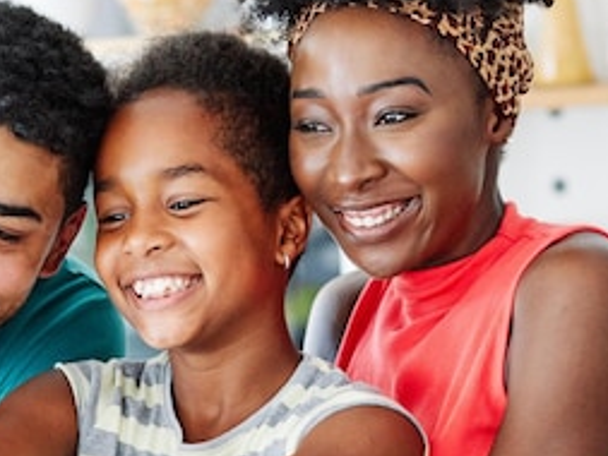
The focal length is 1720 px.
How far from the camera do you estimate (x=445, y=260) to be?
4.57ft

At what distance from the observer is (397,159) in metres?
1.32

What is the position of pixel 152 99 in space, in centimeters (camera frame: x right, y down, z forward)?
(-12, -10, 135)

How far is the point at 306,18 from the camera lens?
4.54ft

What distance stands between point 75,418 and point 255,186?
232 millimetres

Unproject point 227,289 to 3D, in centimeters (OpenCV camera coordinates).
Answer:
(-6, 5, 132)

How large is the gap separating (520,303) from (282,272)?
8.0 inches

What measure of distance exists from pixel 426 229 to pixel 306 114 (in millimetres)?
130

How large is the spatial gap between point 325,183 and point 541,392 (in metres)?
0.24

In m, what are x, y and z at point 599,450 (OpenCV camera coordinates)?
(0.21, 0.16, 1.23)

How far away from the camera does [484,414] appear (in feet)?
4.22

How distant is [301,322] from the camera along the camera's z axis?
2923mm

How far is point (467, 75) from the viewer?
1.34 meters

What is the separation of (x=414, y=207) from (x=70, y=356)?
0.35 m

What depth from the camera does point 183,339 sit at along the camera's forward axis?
1319 millimetres

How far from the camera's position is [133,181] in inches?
52.4

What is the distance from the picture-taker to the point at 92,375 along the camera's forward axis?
4.49 ft

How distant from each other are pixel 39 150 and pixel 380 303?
0.34 m
